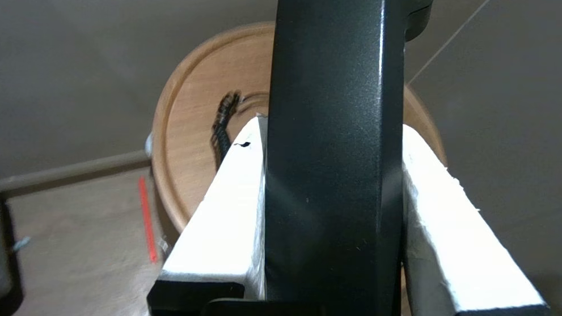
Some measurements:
* **depth reading for the black handset at pixel [335, 109]:** 9.1 centimetres.
* **depth reading for the spot at pixel [93, 3]:** 53.1 centimetres.
* **depth reading for the spot at pixel [107, 294]:** 90.8 centimetres.
* **depth reading for the spot at pixel [514, 198]:** 92.7 centimetres.
* **depth reading for the spot at pixel [550, 95]:** 78.8 centimetres.
* **depth reading for the spot at pixel [544, 75]:** 78.7 centimetres.
